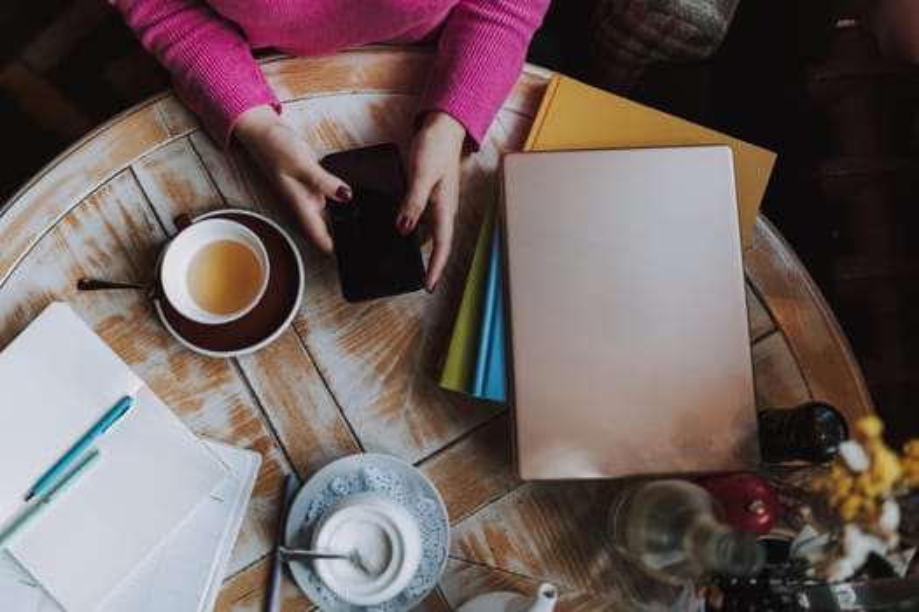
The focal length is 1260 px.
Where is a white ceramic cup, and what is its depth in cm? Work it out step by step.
Pixel: (214, 271)
Edge pixels: (165, 294), (265, 249)
Apparent span = sqrt((265 - 165)**2 + (294 - 249)**2) = 110 px
Physical span ~ 10.0 cm
Distance = focal length * physical span / apparent span = 1260 * 10.0 / 110 = 114.5 cm
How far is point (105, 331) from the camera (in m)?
1.15
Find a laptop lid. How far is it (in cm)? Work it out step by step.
Pixel: (625, 313)
Edge pixels: (608, 149), (643, 471)
Apparent span = sqrt((643 - 608)**2 + (471 - 149)**2) = 324 px
Physical span ~ 29.4 cm
Distance = focal length * physical span / apparent span = 1260 * 29.4 / 324 = 114.3 cm
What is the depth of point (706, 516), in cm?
104.0
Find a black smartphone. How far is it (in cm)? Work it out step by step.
Pixel: (371, 226)
Edge pixels: (363, 147), (382, 296)
Apparent span = sqrt((382 - 363)**2 + (296 - 147)**2) = 150 px
Physical span ~ 13.8 cm
Distance = focal length * physical span / apparent span = 1260 * 13.8 / 150 = 115.9 cm
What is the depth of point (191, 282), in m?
1.15
